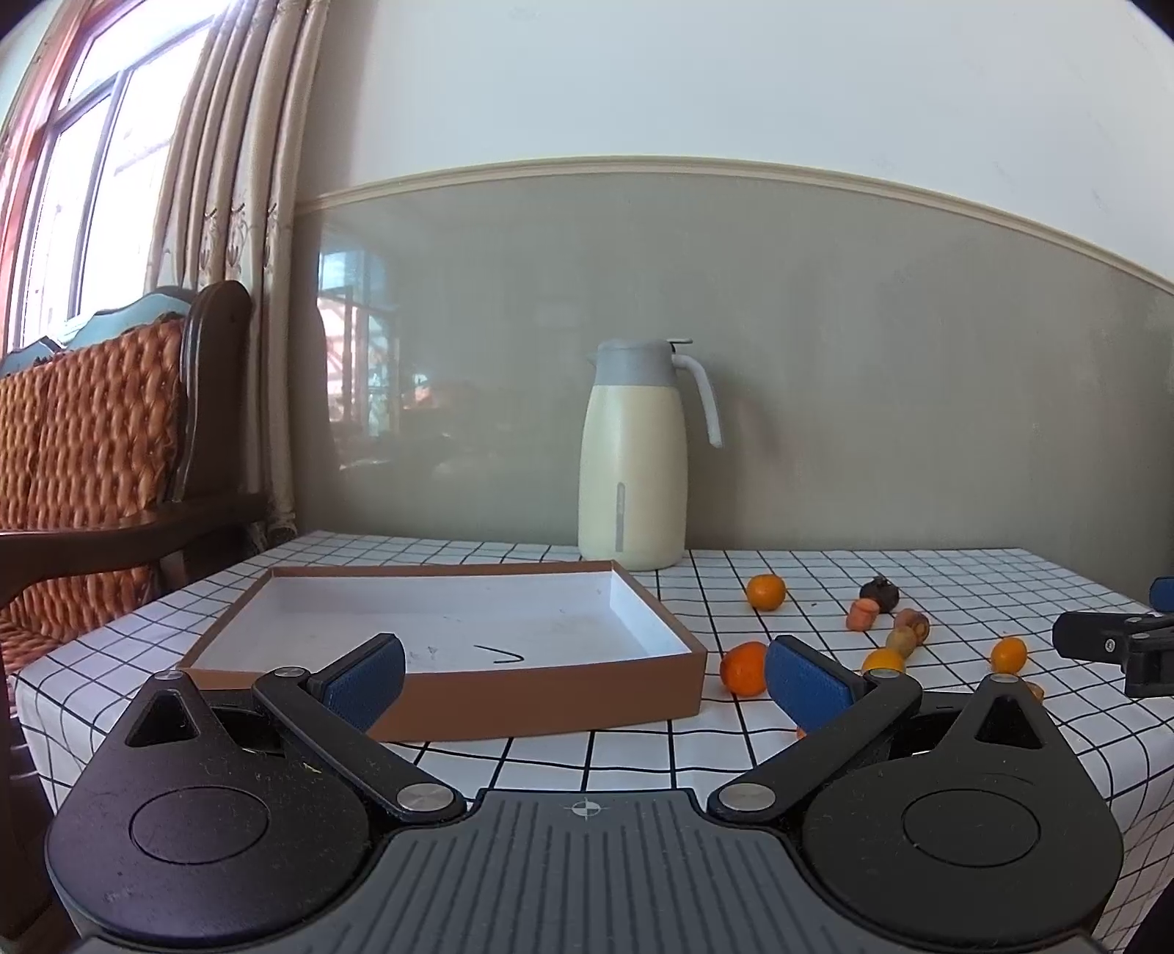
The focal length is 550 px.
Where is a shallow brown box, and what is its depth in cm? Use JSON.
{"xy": [511, 647], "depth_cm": 43.2}
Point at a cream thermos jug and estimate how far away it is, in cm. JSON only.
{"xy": [633, 461], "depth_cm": 62.6}
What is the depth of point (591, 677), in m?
0.310
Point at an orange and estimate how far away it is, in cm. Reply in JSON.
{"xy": [743, 667], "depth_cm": 34.8}
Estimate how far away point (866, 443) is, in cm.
73.0
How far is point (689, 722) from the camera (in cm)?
32.7
